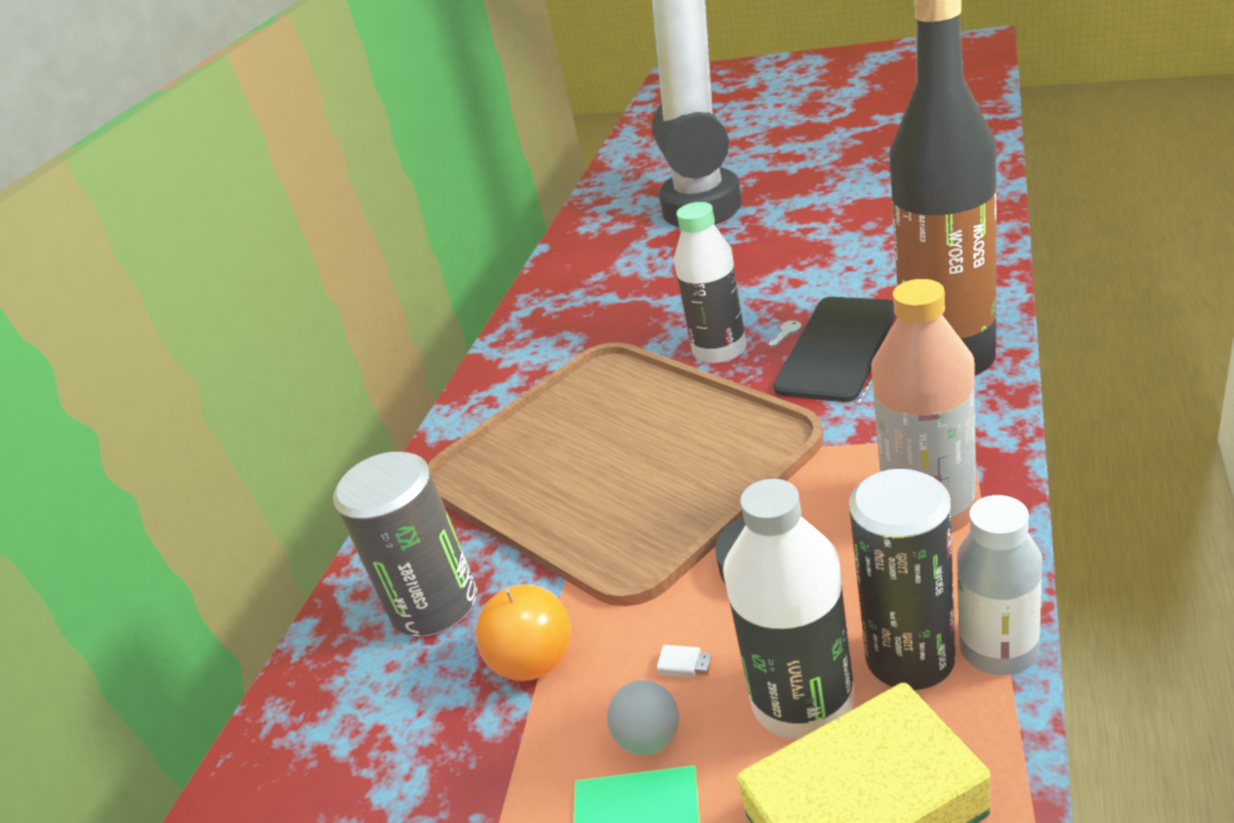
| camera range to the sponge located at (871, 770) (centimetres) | 55 |
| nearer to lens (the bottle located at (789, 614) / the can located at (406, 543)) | bottle |
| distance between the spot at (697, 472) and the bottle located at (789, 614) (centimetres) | 28 |
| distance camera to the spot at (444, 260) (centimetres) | 133 |
